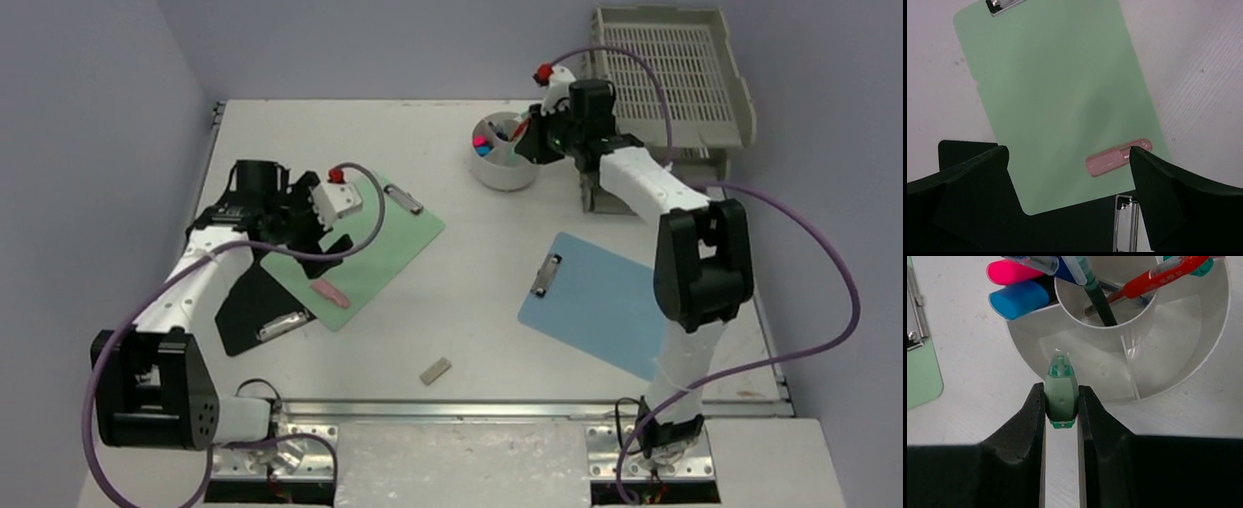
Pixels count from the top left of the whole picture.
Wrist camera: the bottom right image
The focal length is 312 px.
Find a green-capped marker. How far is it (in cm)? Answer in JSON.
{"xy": [1061, 386], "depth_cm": 12.5}
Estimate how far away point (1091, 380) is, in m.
0.282
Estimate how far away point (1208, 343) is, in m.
0.205
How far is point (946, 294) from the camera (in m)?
0.337
